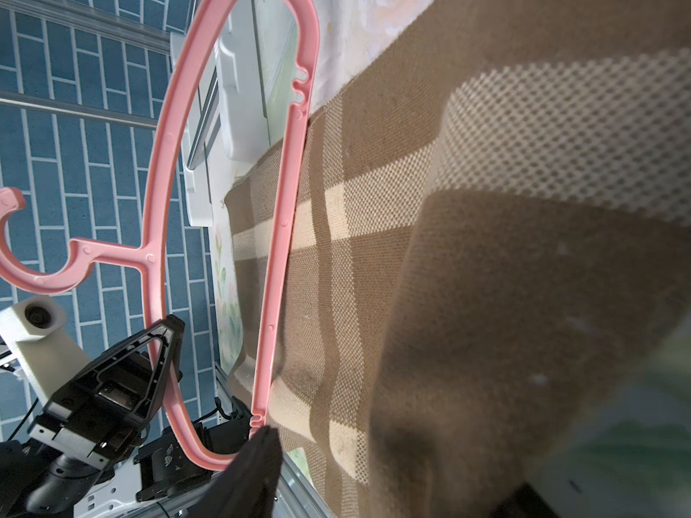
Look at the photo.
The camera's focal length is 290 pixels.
In this image, the depth of the spot at 362,152 is roughly 16 cm.
The range from the camera to the spot at 286,276 is 25 cm.
As for the spot at 247,461 and the spot at 48,27, the farther away is the spot at 48,27.
The distance between the lens and the spot at 359,355 is 17 cm.
